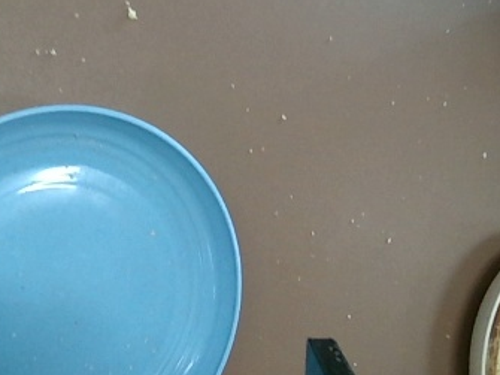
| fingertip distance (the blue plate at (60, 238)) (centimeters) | 15 |
